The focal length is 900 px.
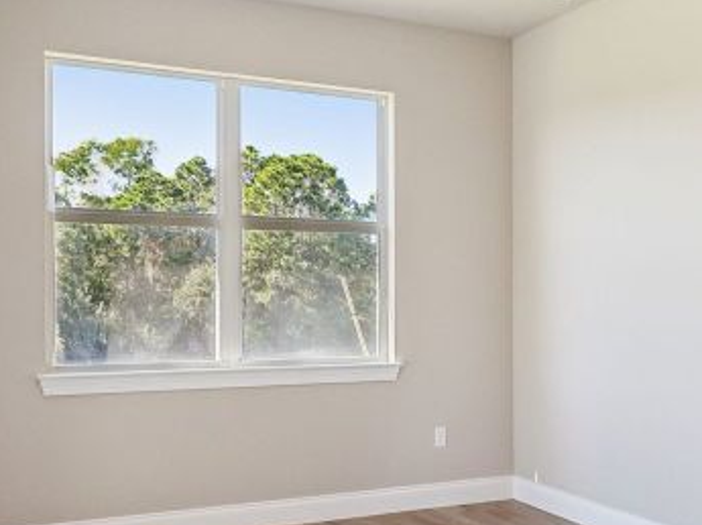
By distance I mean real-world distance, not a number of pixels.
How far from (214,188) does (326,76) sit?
2.78 feet

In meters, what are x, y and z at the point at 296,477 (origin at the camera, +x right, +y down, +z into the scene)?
(-0.27, 1.11, 4.62)

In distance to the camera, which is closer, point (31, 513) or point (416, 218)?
point (31, 513)

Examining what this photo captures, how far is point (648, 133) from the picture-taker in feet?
13.6

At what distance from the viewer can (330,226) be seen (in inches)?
189

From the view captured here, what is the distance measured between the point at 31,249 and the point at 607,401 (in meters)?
2.81

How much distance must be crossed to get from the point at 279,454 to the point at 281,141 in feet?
5.29

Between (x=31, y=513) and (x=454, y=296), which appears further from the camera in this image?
(x=454, y=296)

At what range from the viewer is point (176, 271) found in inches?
176

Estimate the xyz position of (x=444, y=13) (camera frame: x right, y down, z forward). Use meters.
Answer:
(0.51, -1.32, 4.80)

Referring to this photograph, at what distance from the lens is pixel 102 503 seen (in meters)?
4.24

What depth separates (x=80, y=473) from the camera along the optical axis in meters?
4.21

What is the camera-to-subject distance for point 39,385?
4.16 meters

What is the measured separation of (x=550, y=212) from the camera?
15.8 feet

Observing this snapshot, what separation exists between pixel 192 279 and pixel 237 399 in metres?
0.63

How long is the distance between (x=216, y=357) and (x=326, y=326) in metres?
0.61

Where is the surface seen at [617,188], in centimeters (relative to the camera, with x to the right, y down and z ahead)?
(132, -36, 432)

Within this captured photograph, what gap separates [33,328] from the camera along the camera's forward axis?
418 cm

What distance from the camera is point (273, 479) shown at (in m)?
4.57

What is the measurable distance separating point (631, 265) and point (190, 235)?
2.15 metres
